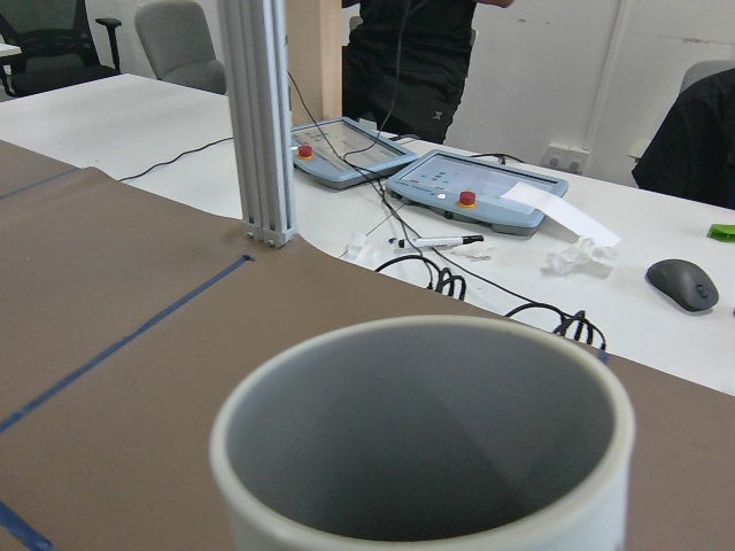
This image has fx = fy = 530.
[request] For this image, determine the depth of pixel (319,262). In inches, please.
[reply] 25.0 in
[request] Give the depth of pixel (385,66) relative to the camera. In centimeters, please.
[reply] 145.4 cm
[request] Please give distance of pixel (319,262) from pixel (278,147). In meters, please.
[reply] 0.142 m
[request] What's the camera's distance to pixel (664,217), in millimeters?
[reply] 984 mm
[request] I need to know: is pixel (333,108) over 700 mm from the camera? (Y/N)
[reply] Y
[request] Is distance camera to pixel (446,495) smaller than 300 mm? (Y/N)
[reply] Y
